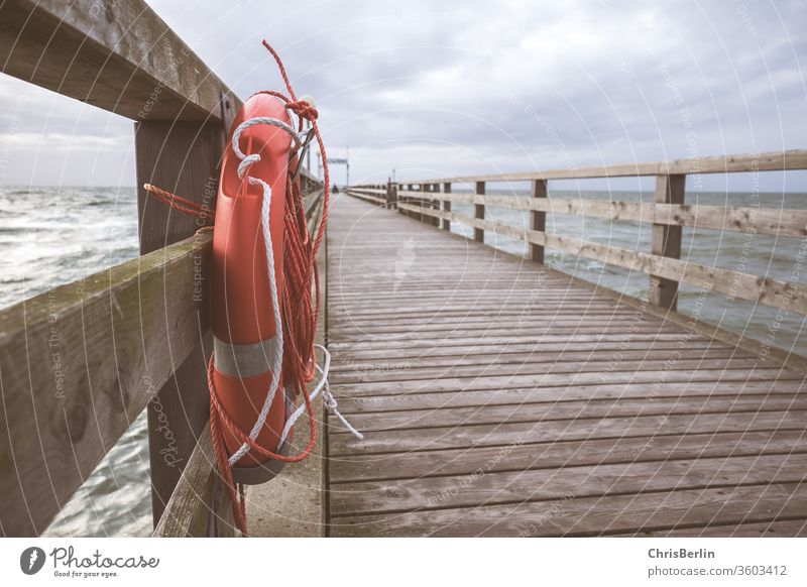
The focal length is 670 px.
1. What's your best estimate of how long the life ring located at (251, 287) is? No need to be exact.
0.7 m
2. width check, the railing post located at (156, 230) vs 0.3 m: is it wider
No
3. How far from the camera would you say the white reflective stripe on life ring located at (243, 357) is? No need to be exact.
1.2 m
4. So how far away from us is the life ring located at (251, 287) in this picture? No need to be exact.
1.2 m
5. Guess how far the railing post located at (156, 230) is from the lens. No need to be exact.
1.5 m
